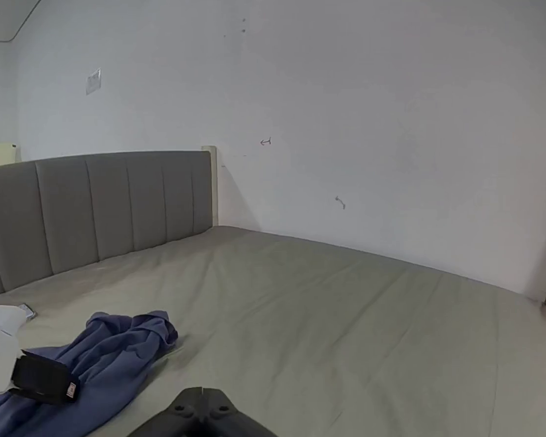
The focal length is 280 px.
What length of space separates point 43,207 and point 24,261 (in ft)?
0.534

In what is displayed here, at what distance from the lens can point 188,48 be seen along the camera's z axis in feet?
4.240

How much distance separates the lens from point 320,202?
114.9cm

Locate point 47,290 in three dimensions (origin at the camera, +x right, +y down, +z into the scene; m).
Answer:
(-0.570, 0.166, 0.533)

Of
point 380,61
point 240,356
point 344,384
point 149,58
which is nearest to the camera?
point 344,384

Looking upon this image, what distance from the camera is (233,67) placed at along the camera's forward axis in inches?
47.79

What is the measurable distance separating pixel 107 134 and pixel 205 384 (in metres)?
1.928

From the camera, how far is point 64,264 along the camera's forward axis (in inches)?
26.17

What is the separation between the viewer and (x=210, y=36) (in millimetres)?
1228

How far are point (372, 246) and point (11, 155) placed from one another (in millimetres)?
4163

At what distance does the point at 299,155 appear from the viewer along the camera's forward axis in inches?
45.70

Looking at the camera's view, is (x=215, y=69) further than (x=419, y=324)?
Yes

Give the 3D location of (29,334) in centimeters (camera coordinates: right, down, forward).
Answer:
(-45.3, 20.6, 35.1)

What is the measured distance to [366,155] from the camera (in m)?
1.042

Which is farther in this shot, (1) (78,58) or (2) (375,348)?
(1) (78,58)

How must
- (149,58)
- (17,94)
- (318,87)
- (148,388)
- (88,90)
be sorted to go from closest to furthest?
(148,388), (318,87), (149,58), (88,90), (17,94)

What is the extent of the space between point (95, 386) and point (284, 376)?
0.267 meters

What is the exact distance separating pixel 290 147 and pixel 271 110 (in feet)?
0.589

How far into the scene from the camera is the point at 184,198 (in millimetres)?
1134

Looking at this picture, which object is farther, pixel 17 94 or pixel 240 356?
pixel 17 94

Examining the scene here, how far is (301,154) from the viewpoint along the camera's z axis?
3.795 ft

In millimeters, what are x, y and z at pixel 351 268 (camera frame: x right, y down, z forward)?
(253, 147, 865)

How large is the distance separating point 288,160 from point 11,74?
4.502 metres
